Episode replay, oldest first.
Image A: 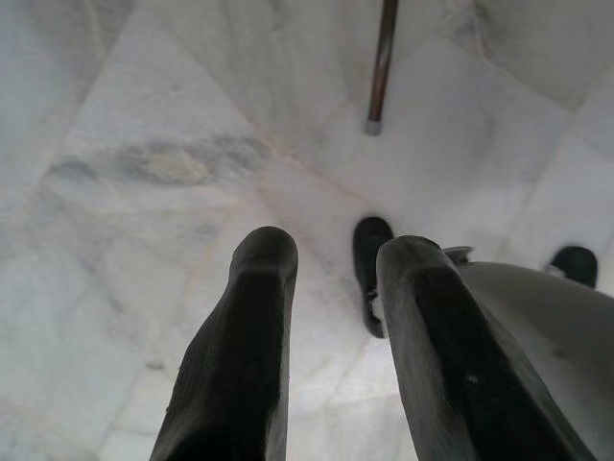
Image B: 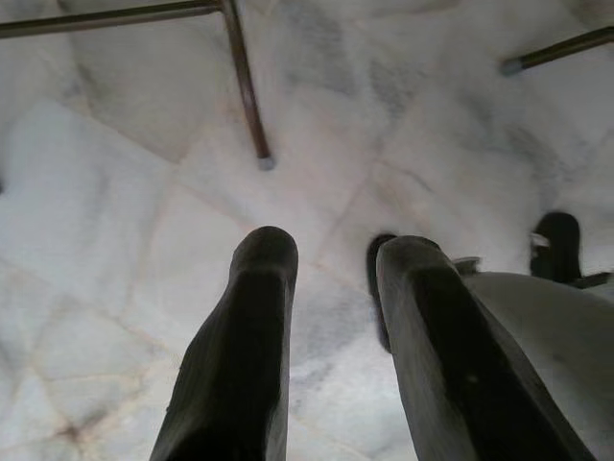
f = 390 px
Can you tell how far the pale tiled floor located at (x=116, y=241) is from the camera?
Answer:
651 millimeters.
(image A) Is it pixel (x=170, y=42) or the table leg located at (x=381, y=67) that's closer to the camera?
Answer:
The table leg located at (x=381, y=67).
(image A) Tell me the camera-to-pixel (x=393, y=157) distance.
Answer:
618 millimeters.
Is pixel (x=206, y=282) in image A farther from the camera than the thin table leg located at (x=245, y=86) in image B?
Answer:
Yes.
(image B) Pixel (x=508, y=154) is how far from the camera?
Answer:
614 millimeters.
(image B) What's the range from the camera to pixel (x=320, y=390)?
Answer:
649 millimeters.
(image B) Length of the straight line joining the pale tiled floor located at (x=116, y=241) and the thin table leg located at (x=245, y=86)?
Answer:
336 millimeters.
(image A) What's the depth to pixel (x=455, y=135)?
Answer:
611 millimeters.
